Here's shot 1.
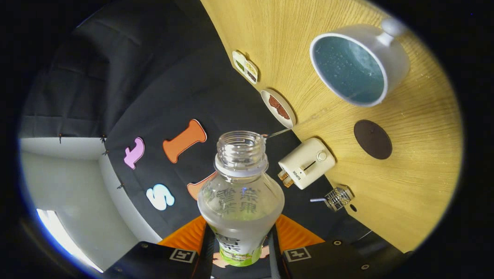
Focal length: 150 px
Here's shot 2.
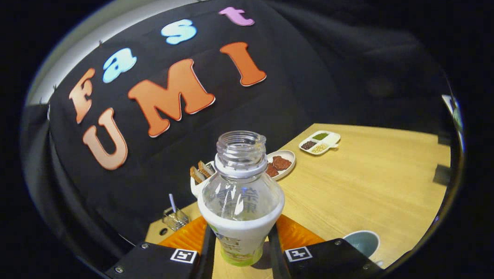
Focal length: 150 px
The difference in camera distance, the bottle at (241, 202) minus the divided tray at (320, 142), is -0.477 metres.
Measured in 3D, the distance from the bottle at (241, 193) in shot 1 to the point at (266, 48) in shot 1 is 0.413 metres.
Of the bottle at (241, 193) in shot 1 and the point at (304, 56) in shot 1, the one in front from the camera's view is the bottle at (241, 193) in shot 1.
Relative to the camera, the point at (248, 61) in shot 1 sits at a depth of 0.485 metres.
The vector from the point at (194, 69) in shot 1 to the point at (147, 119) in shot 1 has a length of 0.526 metres.
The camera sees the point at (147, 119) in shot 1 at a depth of 0.928 metres.
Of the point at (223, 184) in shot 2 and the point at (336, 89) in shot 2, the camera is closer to the point at (223, 184) in shot 2.
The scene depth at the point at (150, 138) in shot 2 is 0.589 metres.
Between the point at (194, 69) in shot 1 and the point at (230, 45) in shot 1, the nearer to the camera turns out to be the point at (230, 45) in shot 1.
